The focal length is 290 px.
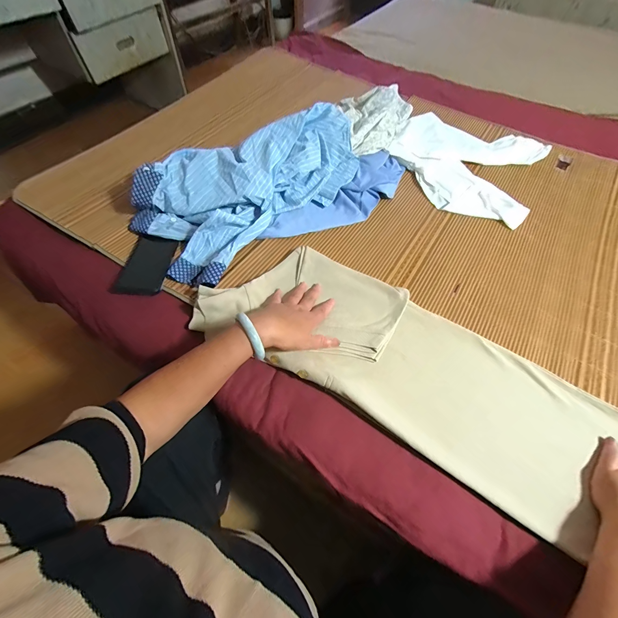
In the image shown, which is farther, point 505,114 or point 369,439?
point 505,114

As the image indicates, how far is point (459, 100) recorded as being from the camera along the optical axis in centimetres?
103.5

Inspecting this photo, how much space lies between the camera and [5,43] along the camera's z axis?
3.480 feet

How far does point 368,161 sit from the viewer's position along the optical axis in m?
0.700

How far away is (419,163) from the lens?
2.491ft

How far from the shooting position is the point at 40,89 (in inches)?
57.61

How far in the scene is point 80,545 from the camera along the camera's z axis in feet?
0.746

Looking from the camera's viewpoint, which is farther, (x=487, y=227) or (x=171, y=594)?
(x=487, y=227)

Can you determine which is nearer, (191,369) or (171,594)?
(171,594)

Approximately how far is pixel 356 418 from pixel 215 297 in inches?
11.60

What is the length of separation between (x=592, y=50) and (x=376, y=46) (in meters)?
0.776

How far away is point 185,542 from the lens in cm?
26.8

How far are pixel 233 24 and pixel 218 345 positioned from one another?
229.6 cm

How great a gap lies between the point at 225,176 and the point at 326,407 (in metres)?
0.489

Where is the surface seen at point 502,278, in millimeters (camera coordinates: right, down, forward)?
(392, -62, 598)

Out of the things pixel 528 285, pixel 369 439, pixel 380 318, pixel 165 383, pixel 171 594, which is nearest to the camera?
pixel 171 594

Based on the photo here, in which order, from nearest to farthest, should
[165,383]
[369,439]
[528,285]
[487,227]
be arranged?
1. [165,383]
2. [369,439]
3. [528,285]
4. [487,227]

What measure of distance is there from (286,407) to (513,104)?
1.272 meters

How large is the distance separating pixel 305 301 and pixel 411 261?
0.248 meters

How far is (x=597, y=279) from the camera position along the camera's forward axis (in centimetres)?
61.5

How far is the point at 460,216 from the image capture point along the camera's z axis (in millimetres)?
686

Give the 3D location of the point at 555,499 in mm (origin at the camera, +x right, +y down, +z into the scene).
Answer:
(328, 253, 391)

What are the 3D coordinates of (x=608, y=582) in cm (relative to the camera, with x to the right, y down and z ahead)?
(30.3, 27.6, 29.8)
